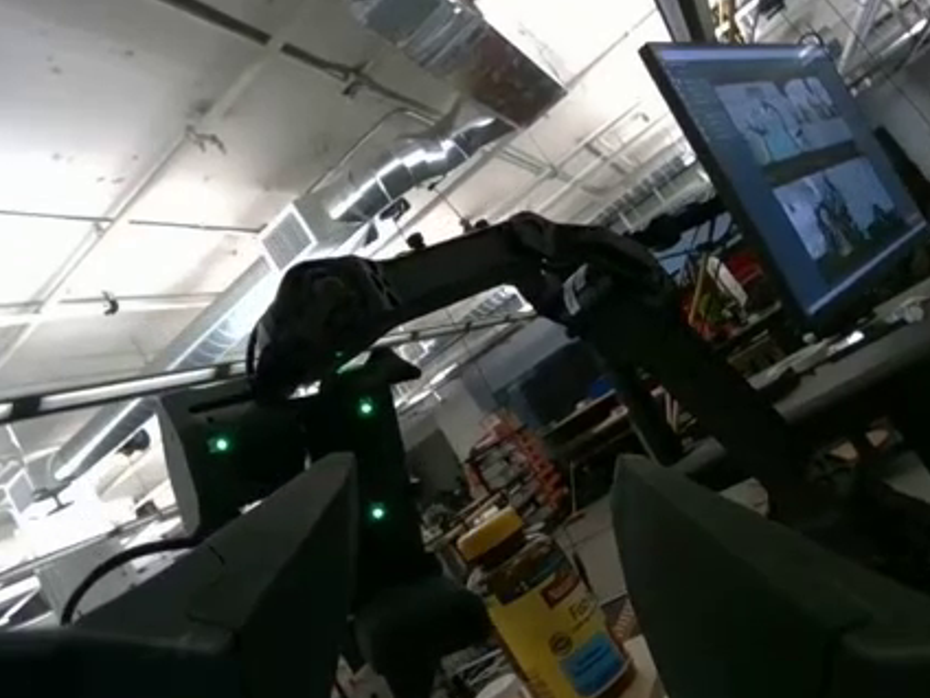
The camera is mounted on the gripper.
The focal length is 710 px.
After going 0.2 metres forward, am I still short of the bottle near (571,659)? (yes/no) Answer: Yes
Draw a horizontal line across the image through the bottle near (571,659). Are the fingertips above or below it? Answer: Above
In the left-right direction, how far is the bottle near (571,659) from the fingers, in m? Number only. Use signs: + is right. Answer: 0.084
